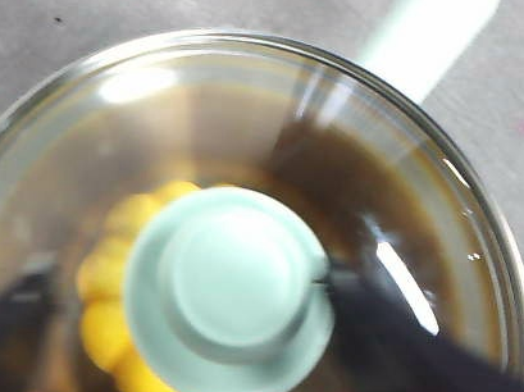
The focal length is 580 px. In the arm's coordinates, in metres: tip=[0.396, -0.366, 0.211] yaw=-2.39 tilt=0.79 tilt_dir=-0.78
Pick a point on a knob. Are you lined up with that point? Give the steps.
Knob: at (231, 294)
Spot straight below the gripper: (195, 280)
Error right in the image ≈ 0.007 m
Error up in the image ≈ -0.004 m
Image right, in the arm's axes = (cos(yaw), sin(yaw)) = (cos(-2.39), sin(-2.39)) = (-0.731, -0.683)
Image up, in the arm's axes = (-sin(yaw), cos(yaw)) = (0.683, -0.731)
Move = error right × image right + error up × image up = 0.007 × (-0.731, -0.683) + (-0.004) × (0.683, -0.731) = (-0.008, -0.002) m
Goal = tip + move = (0.396, -0.366) + (-0.008, -0.002) = (0.388, -0.368) m
Length of the move = √((-0.008)² + (-0.002)²) = 0.008 m
Lined up (within 0.02 m)? 0.008 < 0.02, so yes
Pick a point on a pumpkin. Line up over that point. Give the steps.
Pumpkin: at (105, 326)
Spot straight below the gripper: (195, 280)
Error right in the image ≈ -0.026 m
Error up in the image ≈ -0.004 m
Image right, in the arm's axes = (cos(yaw), sin(yaw)) = (cos(-2.39), sin(-2.39)) = (-0.731, -0.683)
Image up, in the arm's axes = (-sin(yaw), cos(yaw)) = (0.683, -0.731)
Move = error right × image right + error up × image up = -0.026 × (-0.731, -0.683) + (-0.004) × (0.683, -0.731) = (0.016, 0.021) m
Goal = tip + move = (0.396, -0.366) + (0.016, 0.021) = (0.412, -0.345) m
Length of the move = √(0.016² + 0.021²) = 0.026 m
Lined up before the move (within 0.02 m)? 0.026 ≥ 0.02, so no
